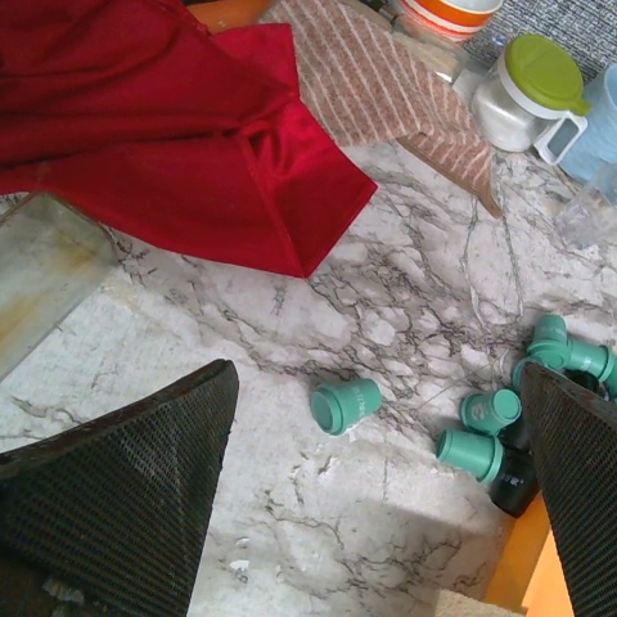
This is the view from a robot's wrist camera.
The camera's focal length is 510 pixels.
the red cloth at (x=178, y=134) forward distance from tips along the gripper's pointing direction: 24.9 centimeters.
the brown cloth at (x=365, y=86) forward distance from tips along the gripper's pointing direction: 34.2 centimeters.
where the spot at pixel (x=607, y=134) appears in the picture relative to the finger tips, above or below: Above.
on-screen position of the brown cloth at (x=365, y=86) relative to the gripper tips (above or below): Above.
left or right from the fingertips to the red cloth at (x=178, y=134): Left.
